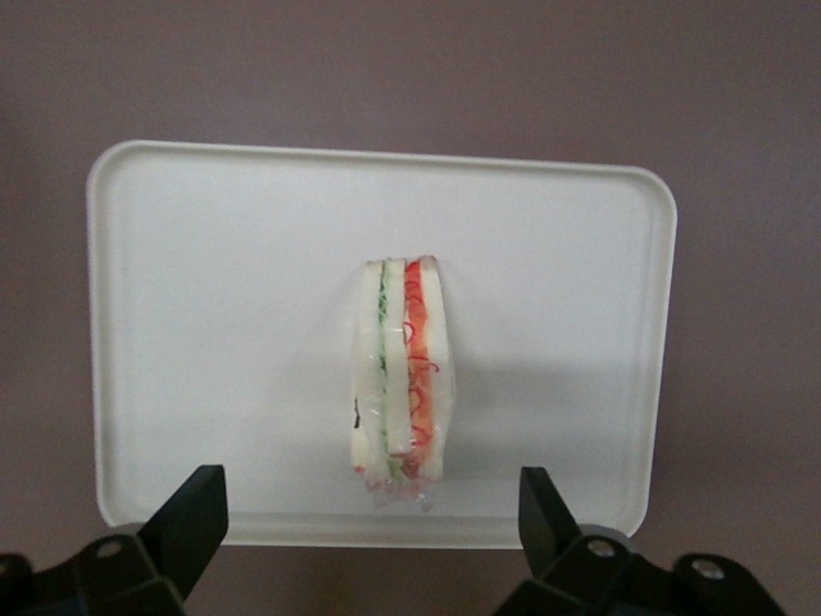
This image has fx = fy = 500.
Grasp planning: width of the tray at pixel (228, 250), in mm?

267 millimetres

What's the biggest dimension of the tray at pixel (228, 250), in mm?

381 millimetres

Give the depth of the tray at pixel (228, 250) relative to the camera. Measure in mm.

321 millimetres

